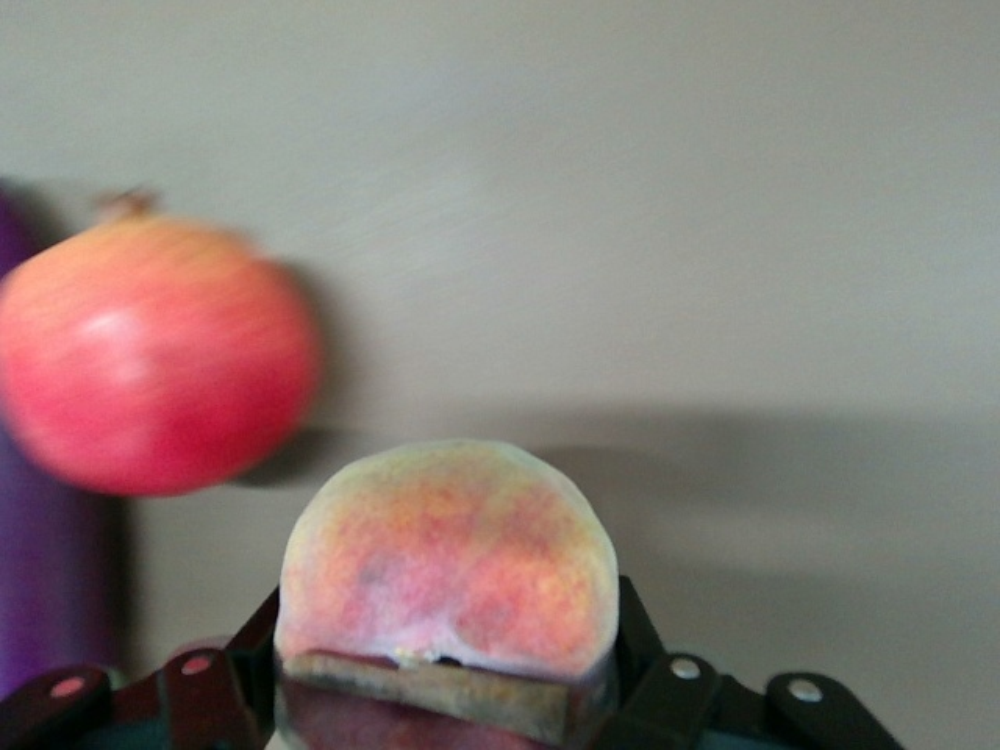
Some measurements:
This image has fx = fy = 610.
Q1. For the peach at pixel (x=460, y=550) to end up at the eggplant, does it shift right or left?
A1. Left

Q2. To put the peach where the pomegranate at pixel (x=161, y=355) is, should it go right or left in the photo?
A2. Left

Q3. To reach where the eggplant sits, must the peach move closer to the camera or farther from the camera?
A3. Farther

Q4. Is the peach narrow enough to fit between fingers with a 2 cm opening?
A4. No

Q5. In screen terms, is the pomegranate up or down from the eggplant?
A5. Up

